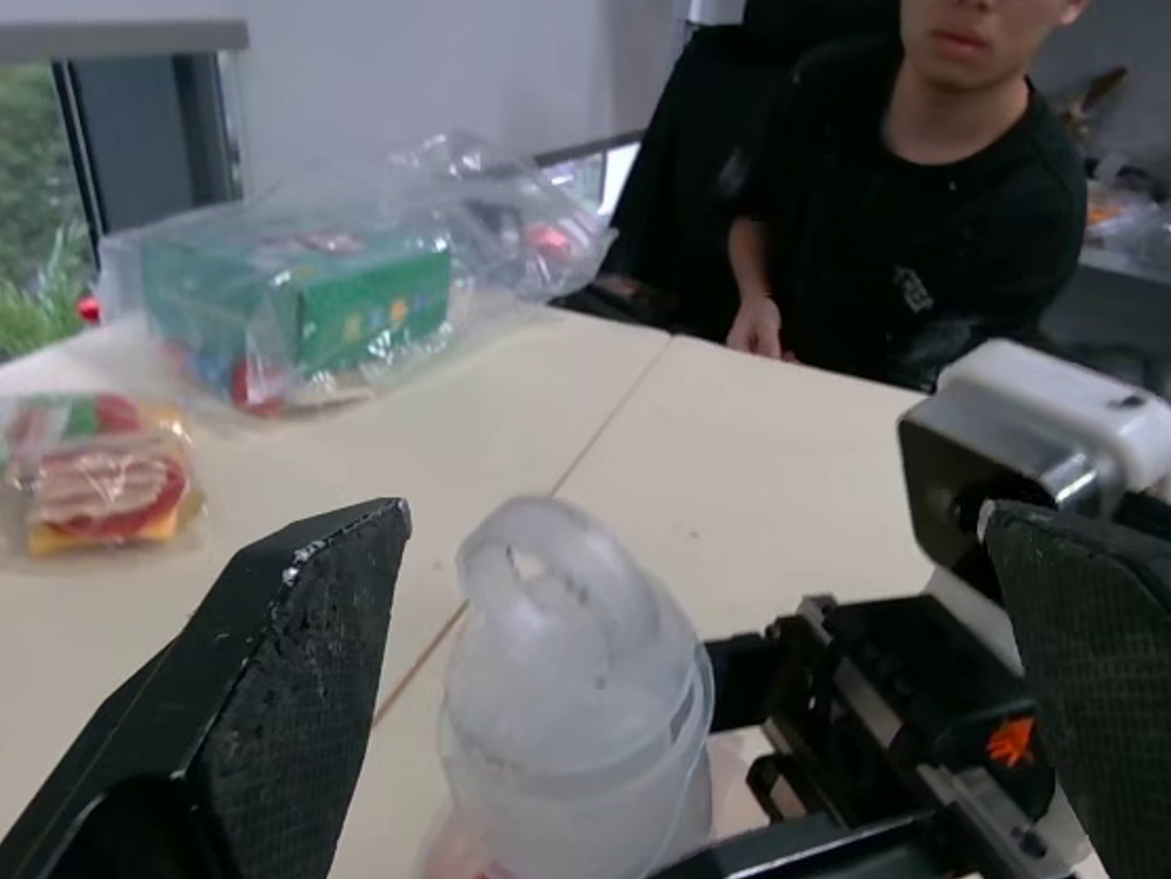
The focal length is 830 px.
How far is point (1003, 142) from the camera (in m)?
0.862
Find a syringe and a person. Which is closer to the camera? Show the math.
Syringe: pixel (573, 694), depth ≈ 12.7 cm
Person: pixel (910, 188), depth ≈ 89.3 cm
Depths: 12.7 < 89.3
Answer: syringe
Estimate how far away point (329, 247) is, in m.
0.545
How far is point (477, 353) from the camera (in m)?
0.625
